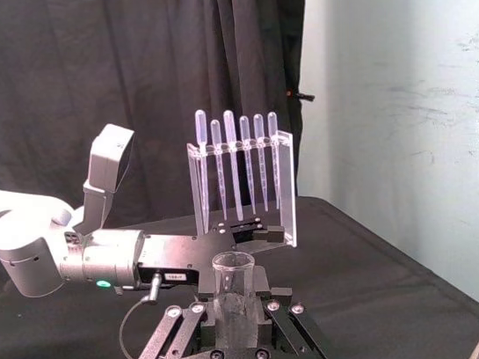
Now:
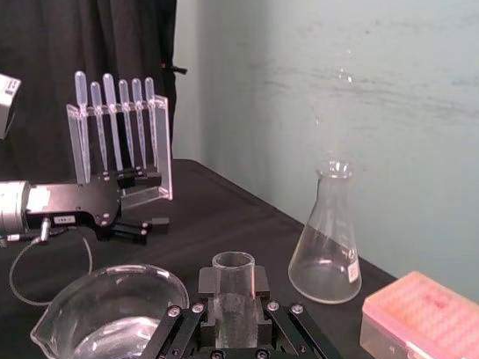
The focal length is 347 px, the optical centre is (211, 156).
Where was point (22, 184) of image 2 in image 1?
[137, 233]
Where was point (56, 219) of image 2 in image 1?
[167, 275]
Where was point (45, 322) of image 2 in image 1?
out of view
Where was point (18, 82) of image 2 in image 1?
[131, 132]
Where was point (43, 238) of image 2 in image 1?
[152, 298]
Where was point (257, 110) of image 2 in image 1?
[400, 140]
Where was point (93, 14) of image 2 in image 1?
[219, 48]
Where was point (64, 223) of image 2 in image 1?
[175, 280]
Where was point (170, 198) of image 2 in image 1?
[294, 245]
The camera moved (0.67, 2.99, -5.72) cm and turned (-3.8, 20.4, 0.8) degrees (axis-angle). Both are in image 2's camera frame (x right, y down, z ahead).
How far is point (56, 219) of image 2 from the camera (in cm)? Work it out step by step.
In image 1: (167, 275)
Lens distortion: small
Corrected for the turn = (167, 275) rotated by (3.8, -20.4, -0.8) degrees = (34, 263)
Parallax in y = 263 - 219 = 44 px
Pixels from centre = 263 - 156 = 107 px
Depth = (focal length * move down - pixels from centre * move ahead) / parallax = (347 * 2.99 - 107 * (-5.72)) / 44 = (1037.53 - (-612.04)) / 44 = 1649.57 / 44 = 37.5 cm
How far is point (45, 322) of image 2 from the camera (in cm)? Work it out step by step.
In image 1: out of view, so can't triangulate
Estimated depth: about 22.5 cm
